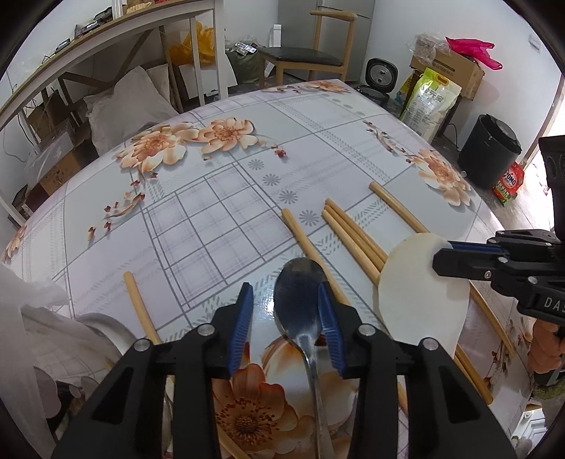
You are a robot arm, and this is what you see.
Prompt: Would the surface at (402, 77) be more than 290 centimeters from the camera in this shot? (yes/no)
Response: No.

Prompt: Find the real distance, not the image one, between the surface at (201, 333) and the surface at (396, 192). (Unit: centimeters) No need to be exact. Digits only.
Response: 19

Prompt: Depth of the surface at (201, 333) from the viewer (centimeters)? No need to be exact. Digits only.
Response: 7

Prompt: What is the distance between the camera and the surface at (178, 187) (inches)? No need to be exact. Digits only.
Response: 7

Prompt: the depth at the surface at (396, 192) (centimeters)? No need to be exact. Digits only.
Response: 18

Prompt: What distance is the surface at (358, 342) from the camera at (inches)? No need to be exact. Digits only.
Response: 3

